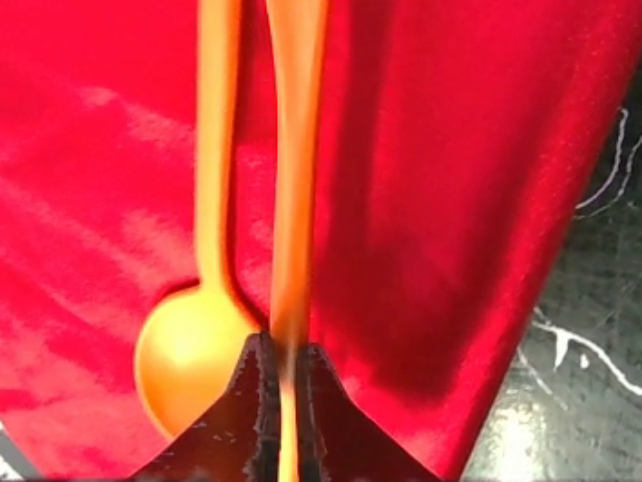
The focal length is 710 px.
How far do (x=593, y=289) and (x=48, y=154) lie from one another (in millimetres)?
132

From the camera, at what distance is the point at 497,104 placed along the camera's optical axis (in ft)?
0.365

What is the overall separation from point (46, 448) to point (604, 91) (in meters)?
0.248

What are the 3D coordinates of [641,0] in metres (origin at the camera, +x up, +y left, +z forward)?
(0.032, -0.042, 0.096)

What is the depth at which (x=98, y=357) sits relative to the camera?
0.217 m

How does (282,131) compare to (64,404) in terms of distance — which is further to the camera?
(64,404)

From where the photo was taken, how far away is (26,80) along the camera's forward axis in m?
0.169

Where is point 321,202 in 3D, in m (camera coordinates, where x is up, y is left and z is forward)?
(0.008, 0.000, 0.139)

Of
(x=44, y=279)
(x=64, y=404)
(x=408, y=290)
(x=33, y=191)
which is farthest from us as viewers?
(x=64, y=404)

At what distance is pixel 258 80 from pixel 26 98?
0.233 ft

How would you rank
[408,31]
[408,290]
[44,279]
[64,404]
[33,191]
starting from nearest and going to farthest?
[408,31]
[408,290]
[33,191]
[44,279]
[64,404]

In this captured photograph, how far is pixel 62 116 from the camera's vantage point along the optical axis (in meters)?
0.169

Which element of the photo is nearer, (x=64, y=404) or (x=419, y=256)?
(x=419, y=256)

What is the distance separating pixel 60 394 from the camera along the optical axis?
243 millimetres

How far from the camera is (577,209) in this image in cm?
11.9

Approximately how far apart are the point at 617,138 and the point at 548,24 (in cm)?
2.2

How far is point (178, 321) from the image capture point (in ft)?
0.570

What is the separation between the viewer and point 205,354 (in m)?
0.171

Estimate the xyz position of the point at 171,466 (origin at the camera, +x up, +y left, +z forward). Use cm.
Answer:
(-2.7, 1.8, 8.2)

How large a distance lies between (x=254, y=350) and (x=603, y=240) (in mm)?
65

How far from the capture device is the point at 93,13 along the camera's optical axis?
0.147 metres

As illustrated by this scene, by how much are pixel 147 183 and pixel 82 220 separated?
0.031 metres

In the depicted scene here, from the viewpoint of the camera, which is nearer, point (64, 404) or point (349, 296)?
point (349, 296)
